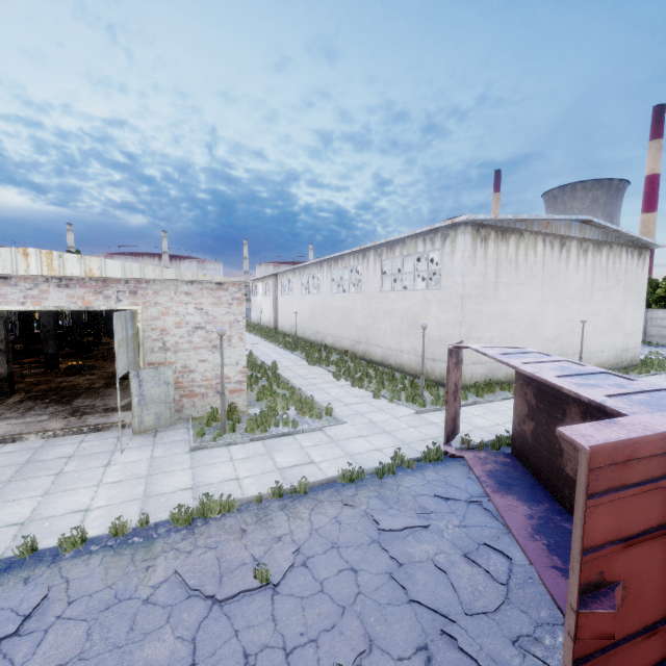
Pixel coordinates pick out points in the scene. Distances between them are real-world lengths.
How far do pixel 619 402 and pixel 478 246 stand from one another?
516 inches

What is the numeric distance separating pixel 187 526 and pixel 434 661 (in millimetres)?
4661

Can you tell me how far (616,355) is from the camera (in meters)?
21.5

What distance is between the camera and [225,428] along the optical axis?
423 inches

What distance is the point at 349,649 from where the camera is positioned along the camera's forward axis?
4.10 meters

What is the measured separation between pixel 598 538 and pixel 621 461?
0.71 m

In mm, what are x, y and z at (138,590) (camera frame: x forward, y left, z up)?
(4953, 2887, -3831)

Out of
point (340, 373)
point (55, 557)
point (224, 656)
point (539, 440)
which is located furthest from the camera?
point (340, 373)

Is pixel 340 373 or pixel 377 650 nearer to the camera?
pixel 377 650

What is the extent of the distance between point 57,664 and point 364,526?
4.60 meters

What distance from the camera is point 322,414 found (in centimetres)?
1221

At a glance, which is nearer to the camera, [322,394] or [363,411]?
[363,411]

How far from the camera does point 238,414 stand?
11641mm

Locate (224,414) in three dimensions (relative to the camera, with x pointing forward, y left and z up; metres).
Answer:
(10.68, 3.49, -2.62)

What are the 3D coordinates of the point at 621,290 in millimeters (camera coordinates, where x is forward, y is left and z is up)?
(21031, -18238, 2662)

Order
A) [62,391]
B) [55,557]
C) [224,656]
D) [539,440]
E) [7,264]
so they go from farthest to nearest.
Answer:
[62,391] > [7,264] > [539,440] > [55,557] > [224,656]

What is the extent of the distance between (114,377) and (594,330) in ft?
91.5

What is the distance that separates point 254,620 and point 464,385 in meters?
13.9

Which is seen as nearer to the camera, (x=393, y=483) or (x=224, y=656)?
(x=224, y=656)

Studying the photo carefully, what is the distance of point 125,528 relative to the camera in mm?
6145

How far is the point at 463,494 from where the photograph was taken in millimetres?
7449

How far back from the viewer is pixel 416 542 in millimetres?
5984

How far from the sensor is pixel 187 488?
7645mm
